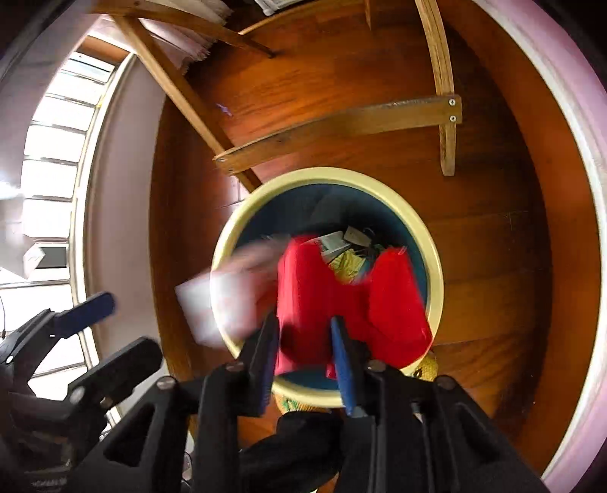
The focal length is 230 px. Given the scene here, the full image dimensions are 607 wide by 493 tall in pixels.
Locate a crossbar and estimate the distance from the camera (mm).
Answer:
[342,117], 277 mm

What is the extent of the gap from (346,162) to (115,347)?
2.289 feet

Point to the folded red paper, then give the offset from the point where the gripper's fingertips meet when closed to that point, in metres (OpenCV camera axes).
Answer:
[315, 288], offset (0.005, -0.019, 0.013)

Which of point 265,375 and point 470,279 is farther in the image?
point 470,279

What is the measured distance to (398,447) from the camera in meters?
0.042

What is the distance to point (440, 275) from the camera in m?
0.164

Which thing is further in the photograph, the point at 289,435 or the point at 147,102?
the point at 147,102

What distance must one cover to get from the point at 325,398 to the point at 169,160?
0.794 meters

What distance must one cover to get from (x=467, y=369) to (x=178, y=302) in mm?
783

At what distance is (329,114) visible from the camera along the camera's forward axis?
27.8 cm

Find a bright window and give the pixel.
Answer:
[49,178]

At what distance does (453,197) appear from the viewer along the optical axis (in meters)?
0.350

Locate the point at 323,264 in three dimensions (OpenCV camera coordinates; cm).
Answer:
(1.2, 0.3, 15.5)

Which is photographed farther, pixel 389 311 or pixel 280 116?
pixel 280 116

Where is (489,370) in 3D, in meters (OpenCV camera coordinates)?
(0.372, 0.221, 0.316)

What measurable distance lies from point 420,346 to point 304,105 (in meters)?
0.543

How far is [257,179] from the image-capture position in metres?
0.437

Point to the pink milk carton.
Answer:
(224, 300)

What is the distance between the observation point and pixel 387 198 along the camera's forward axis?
18.2 centimetres

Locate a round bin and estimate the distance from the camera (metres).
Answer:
[433, 258], 0.167 metres

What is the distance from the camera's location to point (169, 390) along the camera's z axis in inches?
2.50

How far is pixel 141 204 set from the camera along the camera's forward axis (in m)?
0.549
